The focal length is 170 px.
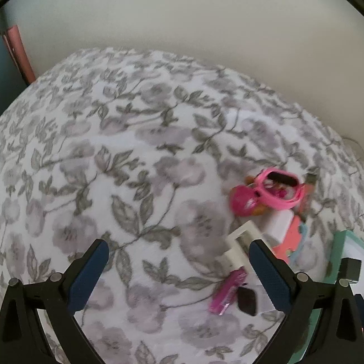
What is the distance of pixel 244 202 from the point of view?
0.18 meters

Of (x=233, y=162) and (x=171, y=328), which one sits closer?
(x=171, y=328)

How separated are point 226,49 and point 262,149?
303mm

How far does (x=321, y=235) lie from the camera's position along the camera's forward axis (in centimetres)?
19.7

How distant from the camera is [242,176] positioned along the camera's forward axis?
0.748 ft

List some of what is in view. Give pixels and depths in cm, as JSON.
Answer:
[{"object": "pink plastic wristband", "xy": [279, 188], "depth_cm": 19.0}, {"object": "floral-covered bed", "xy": [122, 167], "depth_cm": 22.4}]

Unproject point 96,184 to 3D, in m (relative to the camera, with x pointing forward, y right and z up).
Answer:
(0.212, -0.115, -0.002)

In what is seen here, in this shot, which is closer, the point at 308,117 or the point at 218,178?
the point at 218,178

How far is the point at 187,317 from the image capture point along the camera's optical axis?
15.1 cm

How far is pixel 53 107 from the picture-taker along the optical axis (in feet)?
0.93

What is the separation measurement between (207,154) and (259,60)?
32.1 centimetres

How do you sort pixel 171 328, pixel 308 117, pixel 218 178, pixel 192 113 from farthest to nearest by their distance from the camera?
pixel 308 117
pixel 192 113
pixel 218 178
pixel 171 328

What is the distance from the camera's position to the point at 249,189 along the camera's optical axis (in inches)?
7.09

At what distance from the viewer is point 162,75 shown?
1.075 ft

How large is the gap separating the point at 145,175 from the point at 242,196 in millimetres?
122

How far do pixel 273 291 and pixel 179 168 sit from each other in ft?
0.60

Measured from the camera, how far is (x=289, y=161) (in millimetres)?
247

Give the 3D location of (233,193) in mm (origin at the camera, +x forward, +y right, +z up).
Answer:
(197, 60, -13)
